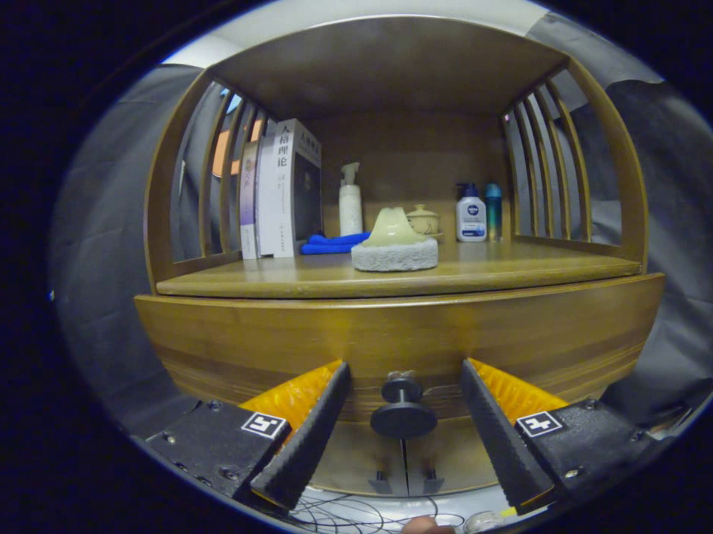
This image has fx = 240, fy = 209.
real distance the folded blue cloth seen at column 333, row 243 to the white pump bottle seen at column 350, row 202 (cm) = 13
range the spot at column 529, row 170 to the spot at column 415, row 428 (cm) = 47
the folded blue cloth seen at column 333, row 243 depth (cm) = 36
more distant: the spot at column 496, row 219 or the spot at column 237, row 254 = spot at column 496, row 219
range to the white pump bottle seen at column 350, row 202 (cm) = 44
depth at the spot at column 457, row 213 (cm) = 44
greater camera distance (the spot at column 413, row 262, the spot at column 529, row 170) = spot at column 529, row 170
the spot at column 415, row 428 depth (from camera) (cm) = 10
